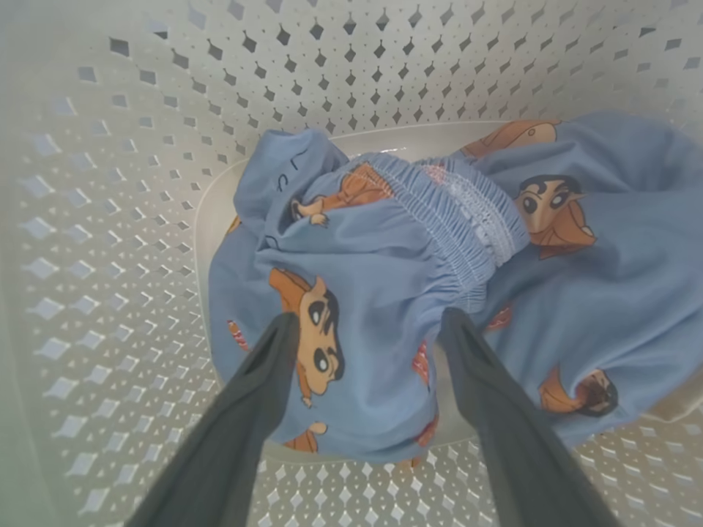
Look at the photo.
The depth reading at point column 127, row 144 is thirteen centimetres.
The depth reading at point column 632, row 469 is sixteen centimetres.
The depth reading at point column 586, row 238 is twelve centimetres.
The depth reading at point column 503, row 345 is fourteen centimetres.
